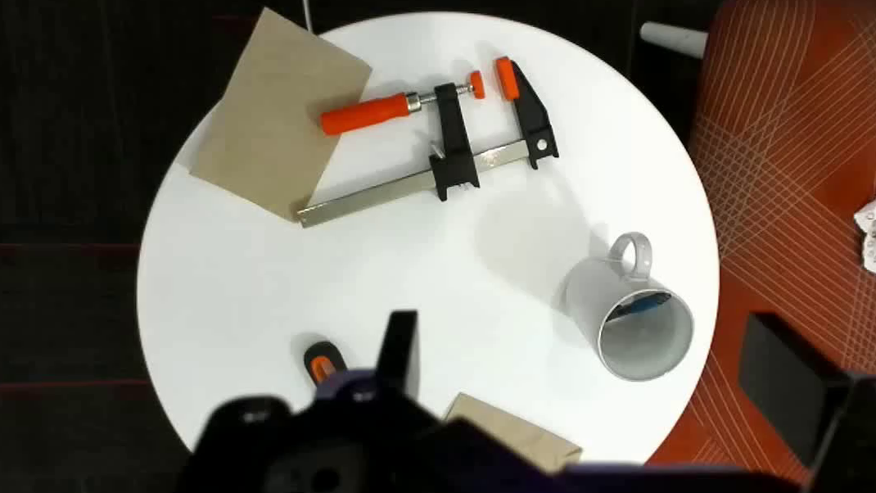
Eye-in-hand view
In this image, is the brown napkin @ (x=266, y=149) narrower than 20 centimetres? Write 1 for yes and 0 for no.
1
Say the depth of the brown napkin @ (x=266, y=149). (in centimetres) A rough figure will do. Just the number.
56
how long is the thing, the brown napkin @ (x=266, y=149)
(in centimetres) A rough figure will do. Just the number.
16
